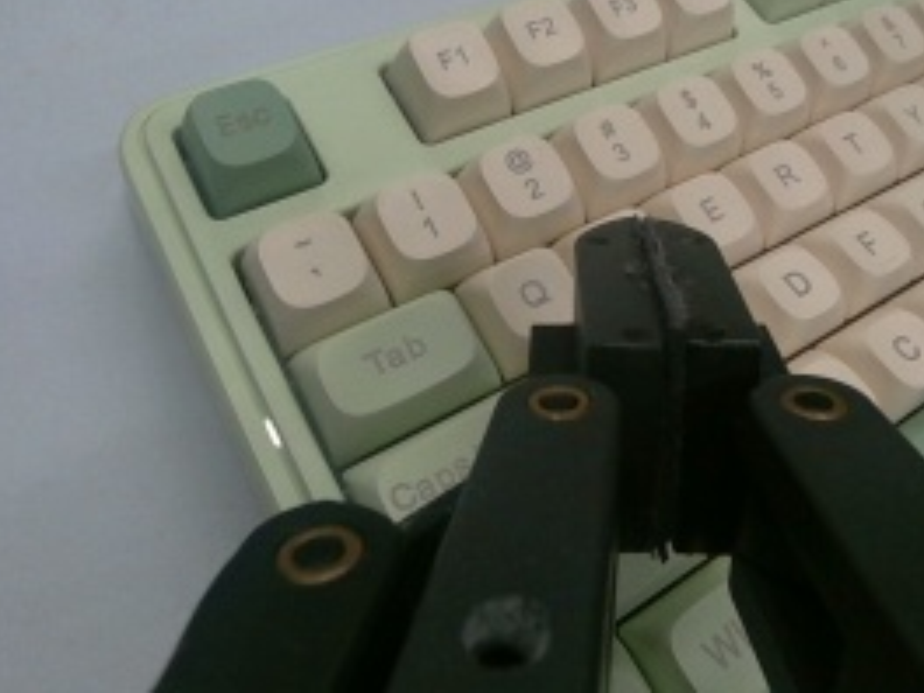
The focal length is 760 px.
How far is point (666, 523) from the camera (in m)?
0.077
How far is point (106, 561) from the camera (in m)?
0.120
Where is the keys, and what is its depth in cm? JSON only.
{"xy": [729, 204], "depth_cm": 13.7}
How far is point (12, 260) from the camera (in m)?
0.144
